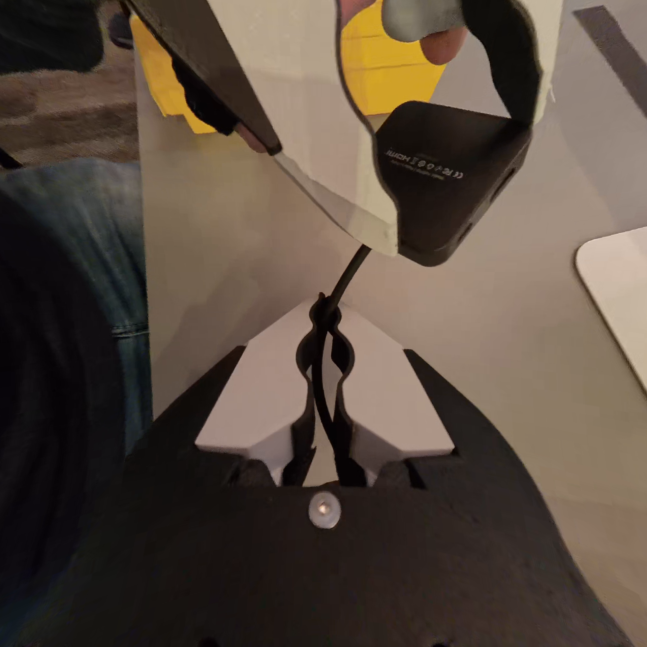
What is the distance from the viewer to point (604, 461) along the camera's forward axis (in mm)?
218

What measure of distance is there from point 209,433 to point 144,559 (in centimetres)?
2.6

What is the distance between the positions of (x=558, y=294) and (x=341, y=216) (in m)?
0.273

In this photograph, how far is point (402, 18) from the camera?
0.326 ft

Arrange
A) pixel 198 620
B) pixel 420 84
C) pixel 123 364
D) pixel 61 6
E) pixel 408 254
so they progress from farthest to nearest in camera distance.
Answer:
pixel 420 84 → pixel 123 364 → pixel 61 6 → pixel 408 254 → pixel 198 620

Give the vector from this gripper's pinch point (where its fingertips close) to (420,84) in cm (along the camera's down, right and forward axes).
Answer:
(-23.4, 10.0, 13.0)

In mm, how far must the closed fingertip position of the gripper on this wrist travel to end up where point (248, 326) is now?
117

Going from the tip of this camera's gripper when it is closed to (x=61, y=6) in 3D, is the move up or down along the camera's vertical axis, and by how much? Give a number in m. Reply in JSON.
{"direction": "up", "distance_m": 0.155}

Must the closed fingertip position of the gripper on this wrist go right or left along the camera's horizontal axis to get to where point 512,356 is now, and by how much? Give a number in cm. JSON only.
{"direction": "right", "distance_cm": 16.8}

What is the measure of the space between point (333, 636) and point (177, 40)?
0.111 metres

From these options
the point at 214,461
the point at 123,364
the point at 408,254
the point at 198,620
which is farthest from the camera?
the point at 123,364

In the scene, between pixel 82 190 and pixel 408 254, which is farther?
pixel 82 190

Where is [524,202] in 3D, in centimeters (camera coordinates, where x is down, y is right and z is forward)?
(-12.8, 21.1, 28.6)

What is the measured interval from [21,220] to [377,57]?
0.371 meters

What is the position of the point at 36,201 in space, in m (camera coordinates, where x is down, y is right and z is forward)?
(-0.124, -0.291, 0.275)

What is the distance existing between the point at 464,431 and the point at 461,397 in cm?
1.2

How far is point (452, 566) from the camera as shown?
0.043 m

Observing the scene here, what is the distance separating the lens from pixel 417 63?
0.260m

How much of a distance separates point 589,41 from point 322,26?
0.539m

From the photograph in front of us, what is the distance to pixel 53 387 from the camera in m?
0.217

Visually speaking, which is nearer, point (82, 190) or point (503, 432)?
point (503, 432)

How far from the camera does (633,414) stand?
229 mm

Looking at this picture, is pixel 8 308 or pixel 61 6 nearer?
pixel 61 6

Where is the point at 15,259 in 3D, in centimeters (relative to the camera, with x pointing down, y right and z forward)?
(-5.6, -27.2, 23.9)

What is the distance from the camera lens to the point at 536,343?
0.802ft

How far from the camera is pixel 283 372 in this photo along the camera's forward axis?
0.278 feet

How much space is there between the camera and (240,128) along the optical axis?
8.6 cm
